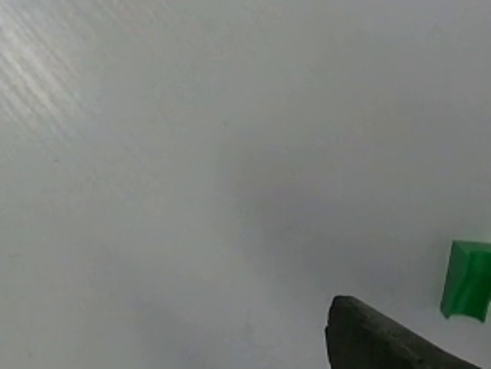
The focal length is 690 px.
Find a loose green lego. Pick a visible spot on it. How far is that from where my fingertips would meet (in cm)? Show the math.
Where the fingertips would meet: pixel (135, 309), depth ~ 14.9 cm
Loose green lego: pixel (472, 279), depth ~ 27.0 cm
Ahead = object depth - fingertip depth = 27.0 - 14.9 = 12.1 cm
Right of the fingertips ~ 12.9 cm
Down from the fingertips ~ 0.3 cm
Straight-line distance = sqrt(ahead**2 + right**2 + down**2) = sqrt(12.1**2 + 12.9**2 + 0.3**2) = 17.7 cm
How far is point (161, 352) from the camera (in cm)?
31.2
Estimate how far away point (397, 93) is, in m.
0.268
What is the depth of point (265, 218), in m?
0.289
